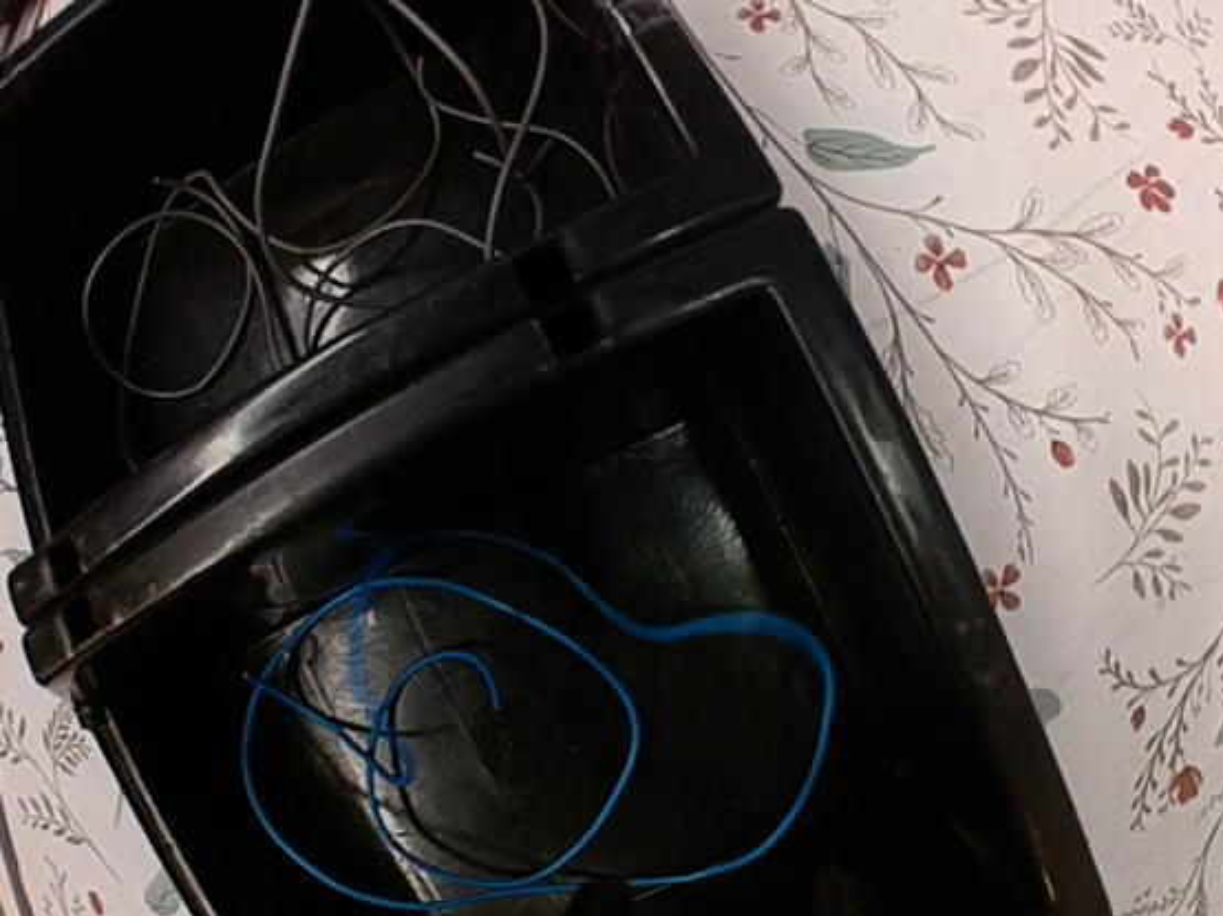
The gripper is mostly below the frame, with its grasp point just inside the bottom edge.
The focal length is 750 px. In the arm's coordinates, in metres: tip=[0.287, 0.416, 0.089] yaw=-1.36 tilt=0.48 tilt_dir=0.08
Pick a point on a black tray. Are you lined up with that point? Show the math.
Black tray: pixel (129, 98)
Going straight down, the gripper lands at: (697, 762)
Error right in the image ~ -0.128 m
Error up in the image ~ 0.153 m
Image right, in the arm's axes = (cos(yaw), sin(yaw)) = (cos(-1.36), sin(-1.36)) = (0.209, -0.978)
Image up, in the arm's axes = (-sin(yaw), cos(yaw)) = (0.978, 0.209)
Move = error right * image right + error up * image up = -0.128 * (0.209, -0.978) + 0.153 * (0.978, 0.209) = (0.123, 0.157) m
Target = tip + move = (0.287, 0.416) + (0.123, 0.157) = (0.410, 0.573) m
Distance to move = sqrt(0.123**2 + 0.157**2) = 0.199 m
Lined up (within 0.02 m)? 0.199 >= 0.02, so no
